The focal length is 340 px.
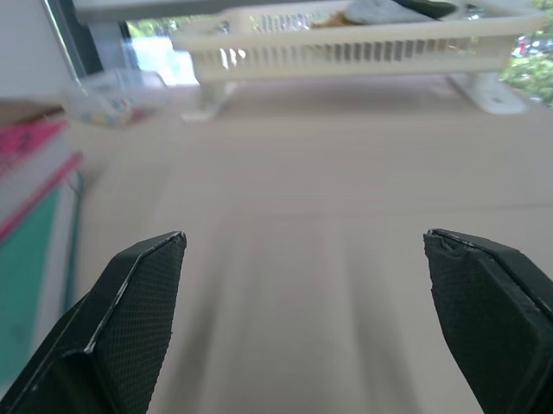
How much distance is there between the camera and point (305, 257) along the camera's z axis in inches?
8.05

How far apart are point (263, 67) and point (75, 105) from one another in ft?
0.849

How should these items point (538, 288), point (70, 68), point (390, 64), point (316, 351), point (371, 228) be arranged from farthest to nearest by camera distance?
point (70, 68) → point (390, 64) → point (371, 228) → point (316, 351) → point (538, 288)

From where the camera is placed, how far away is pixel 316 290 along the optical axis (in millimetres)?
184

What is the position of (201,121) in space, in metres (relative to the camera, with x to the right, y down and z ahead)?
(-0.078, -0.096, 0.379)

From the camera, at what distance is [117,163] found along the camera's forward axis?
0.323 metres

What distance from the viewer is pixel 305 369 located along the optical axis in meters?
0.150

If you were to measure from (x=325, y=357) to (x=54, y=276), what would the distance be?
0.518 ft

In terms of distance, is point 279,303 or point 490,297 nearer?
point 490,297

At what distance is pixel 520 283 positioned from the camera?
65mm

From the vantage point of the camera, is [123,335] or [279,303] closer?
[123,335]

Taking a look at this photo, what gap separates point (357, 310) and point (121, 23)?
918mm

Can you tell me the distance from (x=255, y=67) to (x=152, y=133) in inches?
5.81

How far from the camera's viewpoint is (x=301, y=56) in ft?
1.319

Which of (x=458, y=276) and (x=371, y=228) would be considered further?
(x=371, y=228)

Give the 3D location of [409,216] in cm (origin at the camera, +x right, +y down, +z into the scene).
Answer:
(9.1, 0.6, 22.4)

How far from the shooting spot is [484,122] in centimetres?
32.1

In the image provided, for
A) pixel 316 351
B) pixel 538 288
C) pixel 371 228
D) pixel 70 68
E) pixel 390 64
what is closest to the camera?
pixel 538 288

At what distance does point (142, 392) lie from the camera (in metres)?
0.069

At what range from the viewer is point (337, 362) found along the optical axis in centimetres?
15.1

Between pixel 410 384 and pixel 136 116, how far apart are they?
39.4 centimetres

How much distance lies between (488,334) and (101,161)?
0.343 meters

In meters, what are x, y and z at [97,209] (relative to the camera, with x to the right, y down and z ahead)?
(-0.136, 0.002, 0.263)
